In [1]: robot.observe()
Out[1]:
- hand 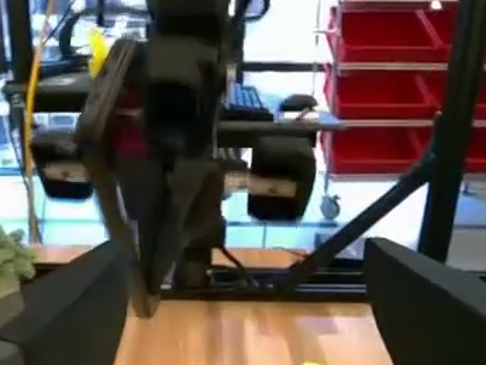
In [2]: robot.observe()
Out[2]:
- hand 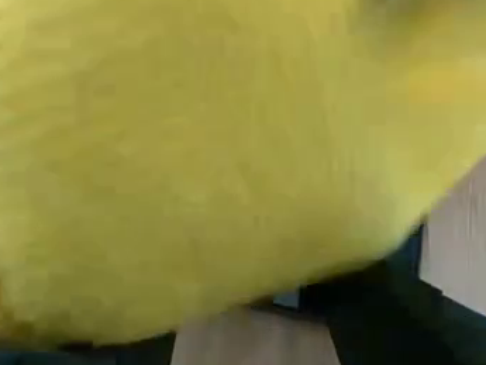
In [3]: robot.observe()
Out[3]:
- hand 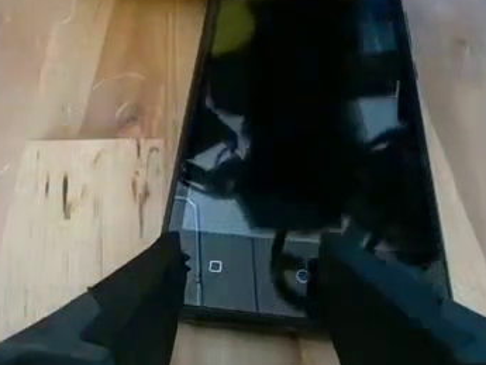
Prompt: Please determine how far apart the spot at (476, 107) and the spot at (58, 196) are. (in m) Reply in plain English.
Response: Close to 0.160 m.

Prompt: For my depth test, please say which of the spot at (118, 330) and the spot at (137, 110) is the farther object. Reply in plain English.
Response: The spot at (137, 110) is farther.

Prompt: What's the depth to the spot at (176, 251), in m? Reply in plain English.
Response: 0.095 m, roughly.

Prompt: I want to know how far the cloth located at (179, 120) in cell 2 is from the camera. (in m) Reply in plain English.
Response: Estimated at 0.068 m.

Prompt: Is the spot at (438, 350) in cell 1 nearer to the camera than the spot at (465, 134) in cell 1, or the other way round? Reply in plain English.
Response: The nearer one is the spot at (438, 350) in cell 1.

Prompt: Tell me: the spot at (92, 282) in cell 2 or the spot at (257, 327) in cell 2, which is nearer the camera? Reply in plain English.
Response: That would be the spot at (92, 282) in cell 2.

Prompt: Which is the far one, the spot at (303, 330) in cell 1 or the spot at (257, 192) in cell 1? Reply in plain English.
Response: I'd go with the spot at (303, 330) in cell 1.

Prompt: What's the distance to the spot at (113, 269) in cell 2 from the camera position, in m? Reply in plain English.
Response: It's roughly 0.071 m from the lens.

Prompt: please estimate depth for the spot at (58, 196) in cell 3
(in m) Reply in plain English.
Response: It's roughly 0.144 m from the lens.

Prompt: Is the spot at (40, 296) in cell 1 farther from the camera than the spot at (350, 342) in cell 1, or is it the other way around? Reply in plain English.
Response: Farther: the spot at (350, 342) in cell 1

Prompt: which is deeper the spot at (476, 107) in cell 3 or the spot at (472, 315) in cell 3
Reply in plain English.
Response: It's the spot at (476, 107) in cell 3.

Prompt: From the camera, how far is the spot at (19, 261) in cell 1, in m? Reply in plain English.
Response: It's about 0.632 m away.

